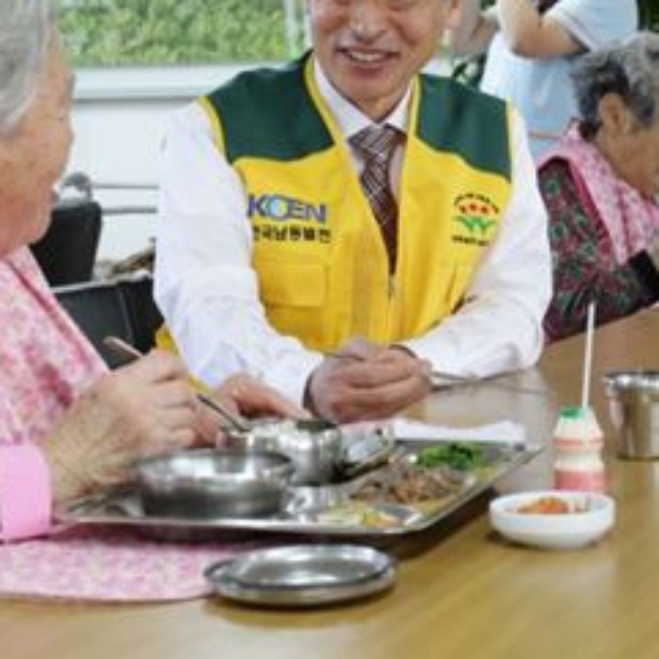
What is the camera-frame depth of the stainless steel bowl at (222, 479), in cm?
161.5
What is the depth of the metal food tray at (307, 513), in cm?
161.7
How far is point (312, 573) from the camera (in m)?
1.455
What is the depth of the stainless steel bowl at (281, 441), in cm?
178.4
